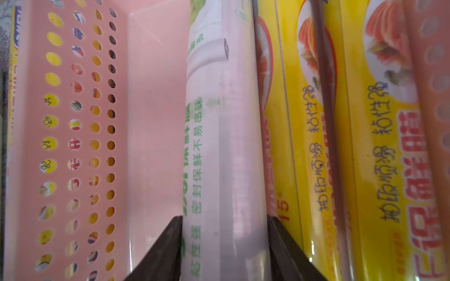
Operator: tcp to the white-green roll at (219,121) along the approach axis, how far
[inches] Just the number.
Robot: 0.8
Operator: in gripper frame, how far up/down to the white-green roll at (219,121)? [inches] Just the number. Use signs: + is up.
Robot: 2.2
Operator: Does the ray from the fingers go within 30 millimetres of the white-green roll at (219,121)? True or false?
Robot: false
